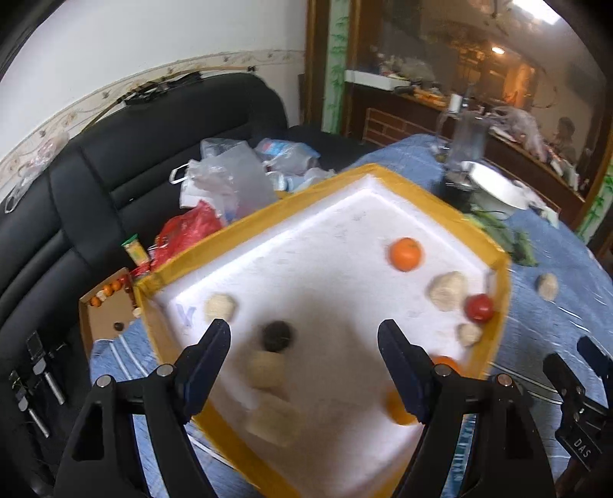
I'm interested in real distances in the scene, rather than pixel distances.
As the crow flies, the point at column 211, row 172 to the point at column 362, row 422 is 52.3cm.
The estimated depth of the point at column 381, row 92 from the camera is 79.0cm.
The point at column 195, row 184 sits 50.1cm from the camera.
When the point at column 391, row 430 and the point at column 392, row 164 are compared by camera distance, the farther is the point at column 392, row 164.
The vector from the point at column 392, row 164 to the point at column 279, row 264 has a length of 30.9cm.
